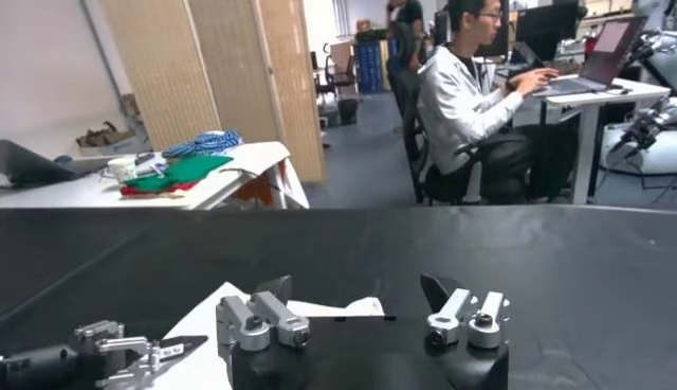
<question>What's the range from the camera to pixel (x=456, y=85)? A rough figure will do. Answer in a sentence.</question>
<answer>The distance between the lens and pixel (x=456, y=85) is 1.5 m.</answer>
